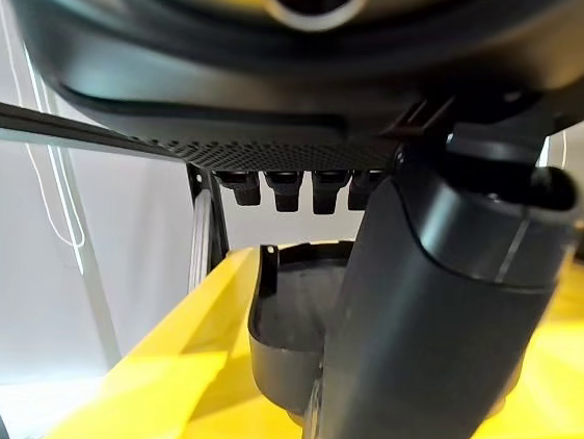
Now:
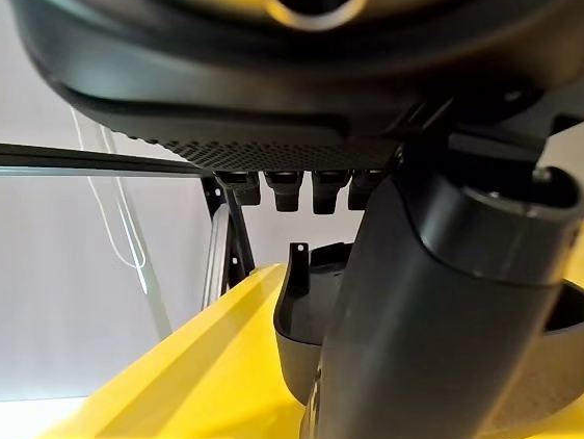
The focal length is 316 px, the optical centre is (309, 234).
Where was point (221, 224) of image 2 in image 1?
[203, 209]
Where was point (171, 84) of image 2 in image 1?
on the gripper
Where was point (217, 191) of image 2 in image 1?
[198, 177]
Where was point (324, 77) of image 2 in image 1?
on the gripper
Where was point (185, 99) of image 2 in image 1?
on the gripper
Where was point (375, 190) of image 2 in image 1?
on the gripper
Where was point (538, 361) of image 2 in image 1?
hidden
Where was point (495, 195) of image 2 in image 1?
on the gripper
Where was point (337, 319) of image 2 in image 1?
on the gripper
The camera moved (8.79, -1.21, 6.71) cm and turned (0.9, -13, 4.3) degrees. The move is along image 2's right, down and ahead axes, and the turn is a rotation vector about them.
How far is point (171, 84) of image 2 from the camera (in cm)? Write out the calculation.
Match in image 1: it moves with the camera, so can't triangulate
Depth by eye ≈ 4.8 cm
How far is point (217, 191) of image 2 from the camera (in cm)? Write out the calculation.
Match in image 1: (198, 177)
Lens distortion: small
Corrected for the turn = (198, 177) rotated by (-0.9, 13, -4.3) degrees = (270, 190)
Shift in x = 270 − 217 = 53 px
Pixels from centre = 270 − 309 = -39 px
Depth = (focal length × move right − pixels from centre × move ahead) / shift = (316 × 8.79 − (-39) × 6.71) / 53 = (2777.64 − (-261.69)) / 53 = 3039.33 / 53 = 57.3 cm
